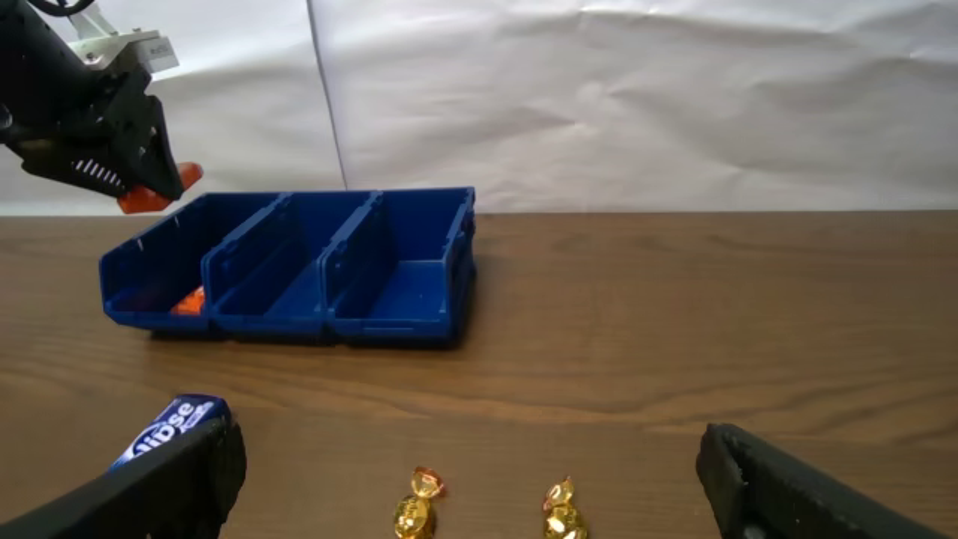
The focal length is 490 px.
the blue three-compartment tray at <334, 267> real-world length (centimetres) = 30.8
